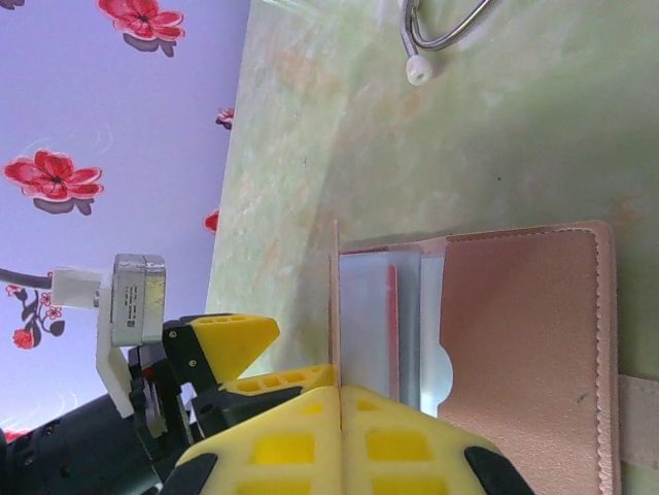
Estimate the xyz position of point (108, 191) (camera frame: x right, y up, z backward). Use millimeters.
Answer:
(-336, 85, -598)

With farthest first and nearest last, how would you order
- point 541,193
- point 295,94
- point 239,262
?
1. point 239,262
2. point 295,94
3. point 541,193

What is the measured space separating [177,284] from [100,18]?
0.410 meters

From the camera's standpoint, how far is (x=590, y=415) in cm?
11.0

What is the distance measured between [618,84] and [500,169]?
4.4cm

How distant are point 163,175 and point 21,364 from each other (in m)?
0.335

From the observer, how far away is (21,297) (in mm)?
553

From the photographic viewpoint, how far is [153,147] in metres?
0.623

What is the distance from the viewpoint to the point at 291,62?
386mm

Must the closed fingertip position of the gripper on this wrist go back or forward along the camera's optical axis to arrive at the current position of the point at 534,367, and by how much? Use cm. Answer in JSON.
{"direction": "forward", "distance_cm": 3.2}

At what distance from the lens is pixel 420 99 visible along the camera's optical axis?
0.663ft

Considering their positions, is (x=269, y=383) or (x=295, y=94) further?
(x=295, y=94)

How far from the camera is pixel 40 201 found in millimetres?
559

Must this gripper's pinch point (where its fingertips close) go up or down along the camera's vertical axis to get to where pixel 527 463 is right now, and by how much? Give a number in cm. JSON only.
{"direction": "down", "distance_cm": 3.1}

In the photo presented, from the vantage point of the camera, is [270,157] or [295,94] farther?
[270,157]

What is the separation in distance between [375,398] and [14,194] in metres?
0.651

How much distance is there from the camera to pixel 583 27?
0.130 metres

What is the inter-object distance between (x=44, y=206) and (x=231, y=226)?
0.925 feet

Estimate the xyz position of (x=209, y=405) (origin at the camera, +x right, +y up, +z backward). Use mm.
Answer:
(-54, -70, -177)

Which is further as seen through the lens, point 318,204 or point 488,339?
point 318,204

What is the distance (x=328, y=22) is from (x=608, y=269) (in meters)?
0.290

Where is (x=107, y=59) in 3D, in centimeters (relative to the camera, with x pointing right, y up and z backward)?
(-33.2, 27.9, -58.6)

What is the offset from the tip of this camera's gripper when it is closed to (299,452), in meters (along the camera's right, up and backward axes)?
(-0.008, 0.000, 0.022)

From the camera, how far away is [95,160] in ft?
1.925

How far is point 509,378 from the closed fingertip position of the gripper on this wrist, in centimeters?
7.0

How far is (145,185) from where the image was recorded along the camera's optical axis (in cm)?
62.1

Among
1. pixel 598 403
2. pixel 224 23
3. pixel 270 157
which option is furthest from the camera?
pixel 224 23
